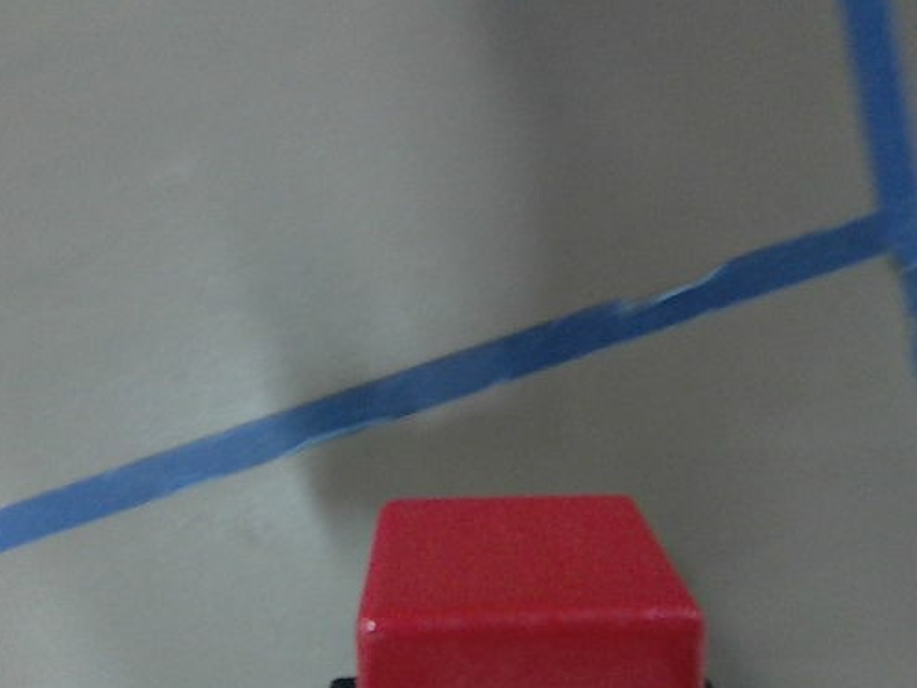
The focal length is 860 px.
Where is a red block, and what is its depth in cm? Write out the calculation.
Pixel: (532, 628)
Edges: (358, 675), (702, 675)
Span in the image = 702 - 358 = 344 px
Real span ~ 5.2 cm
Distance from the camera = focal length * real span / span in the image = 860 * 5.2 / 344 = 13.0 cm
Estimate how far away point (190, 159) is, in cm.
18.5
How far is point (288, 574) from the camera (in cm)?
20.5
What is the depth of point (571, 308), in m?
0.19
